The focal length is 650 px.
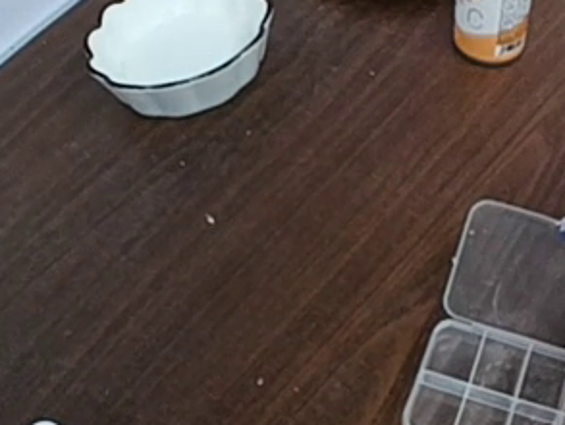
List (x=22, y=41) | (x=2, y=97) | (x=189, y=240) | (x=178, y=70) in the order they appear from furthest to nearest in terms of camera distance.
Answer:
(x=22, y=41)
(x=2, y=97)
(x=178, y=70)
(x=189, y=240)

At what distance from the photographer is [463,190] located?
1.287 feet

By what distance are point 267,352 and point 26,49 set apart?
14.85 inches

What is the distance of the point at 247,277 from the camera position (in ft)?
1.248

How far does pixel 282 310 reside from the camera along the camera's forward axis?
364 mm

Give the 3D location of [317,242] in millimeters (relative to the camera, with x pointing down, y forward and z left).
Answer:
(18, 386, -21)

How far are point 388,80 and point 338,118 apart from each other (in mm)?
50

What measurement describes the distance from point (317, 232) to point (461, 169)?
101 millimetres

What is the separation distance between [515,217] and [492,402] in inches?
3.87

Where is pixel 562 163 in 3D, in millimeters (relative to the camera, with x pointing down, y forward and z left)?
(-34, 393, -180)

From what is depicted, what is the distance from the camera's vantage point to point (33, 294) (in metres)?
0.398

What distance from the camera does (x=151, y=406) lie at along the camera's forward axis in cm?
34.3

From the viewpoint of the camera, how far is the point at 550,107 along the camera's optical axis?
42.1cm

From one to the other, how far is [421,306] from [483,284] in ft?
0.127

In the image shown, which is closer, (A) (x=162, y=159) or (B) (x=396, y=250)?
(B) (x=396, y=250)

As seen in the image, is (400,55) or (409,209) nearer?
(409,209)

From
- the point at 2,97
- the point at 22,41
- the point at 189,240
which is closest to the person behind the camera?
the point at 189,240

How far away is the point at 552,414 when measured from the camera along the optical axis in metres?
0.295

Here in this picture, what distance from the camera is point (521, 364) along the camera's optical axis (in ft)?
1.016

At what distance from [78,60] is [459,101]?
0.312m

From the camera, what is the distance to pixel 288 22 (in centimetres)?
50.9

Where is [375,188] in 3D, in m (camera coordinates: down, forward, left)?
(-0.015, 0.402, -0.058)

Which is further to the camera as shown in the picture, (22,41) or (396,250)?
(22,41)
